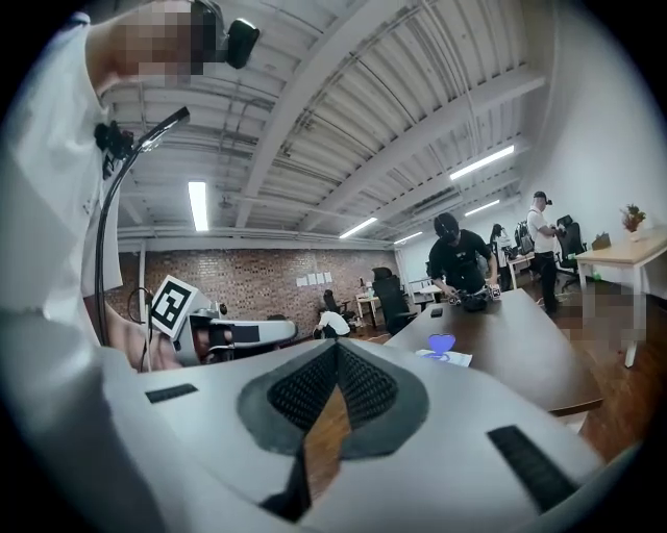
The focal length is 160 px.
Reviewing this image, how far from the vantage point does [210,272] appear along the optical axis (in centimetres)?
278.8

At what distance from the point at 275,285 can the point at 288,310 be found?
2.235ft

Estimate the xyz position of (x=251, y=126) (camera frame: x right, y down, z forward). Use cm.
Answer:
(-95.3, -156.8, 134.6)

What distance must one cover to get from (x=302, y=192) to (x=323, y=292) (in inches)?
107.71

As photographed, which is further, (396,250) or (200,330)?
(396,250)

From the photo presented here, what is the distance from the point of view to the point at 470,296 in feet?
3.129

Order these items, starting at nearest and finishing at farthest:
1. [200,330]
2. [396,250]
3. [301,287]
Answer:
[200,330], [301,287], [396,250]

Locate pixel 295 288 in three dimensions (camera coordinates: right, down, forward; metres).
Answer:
(-1.002, 0.687, 3.940)

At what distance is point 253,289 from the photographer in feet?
10.767

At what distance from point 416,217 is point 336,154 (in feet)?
10.795

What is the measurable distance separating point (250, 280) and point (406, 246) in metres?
5.502

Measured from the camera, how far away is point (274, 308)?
11.365 feet

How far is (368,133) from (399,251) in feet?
15.679

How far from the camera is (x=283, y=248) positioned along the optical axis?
3.959 m

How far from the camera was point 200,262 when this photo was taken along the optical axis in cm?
270.3

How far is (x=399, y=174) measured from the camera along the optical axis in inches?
110.62

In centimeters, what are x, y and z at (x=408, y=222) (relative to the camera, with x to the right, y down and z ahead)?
(236.5, -128.8, 470.0)

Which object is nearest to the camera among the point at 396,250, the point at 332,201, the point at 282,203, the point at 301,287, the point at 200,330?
the point at 200,330

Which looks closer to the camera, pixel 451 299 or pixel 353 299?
pixel 451 299

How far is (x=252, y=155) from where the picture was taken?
5.641 ft

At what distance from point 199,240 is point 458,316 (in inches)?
165.90

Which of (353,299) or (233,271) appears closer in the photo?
(233,271)

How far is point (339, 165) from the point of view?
2.370 m
